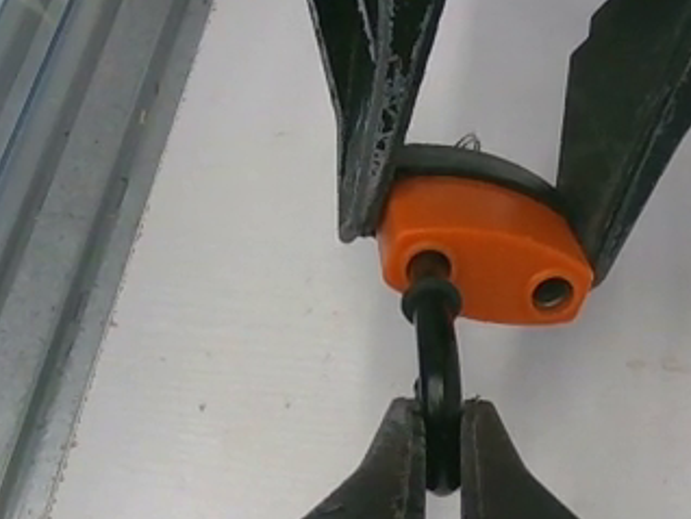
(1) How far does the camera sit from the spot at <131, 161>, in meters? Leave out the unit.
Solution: 0.351
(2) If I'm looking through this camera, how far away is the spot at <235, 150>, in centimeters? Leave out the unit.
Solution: 34.7
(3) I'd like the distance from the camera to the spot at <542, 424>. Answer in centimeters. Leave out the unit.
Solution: 28.1
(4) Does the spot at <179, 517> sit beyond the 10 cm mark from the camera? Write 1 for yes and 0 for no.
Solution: 1
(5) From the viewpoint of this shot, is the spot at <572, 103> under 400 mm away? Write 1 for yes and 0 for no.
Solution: 1
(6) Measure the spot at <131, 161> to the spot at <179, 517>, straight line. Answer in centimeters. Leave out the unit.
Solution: 14.6
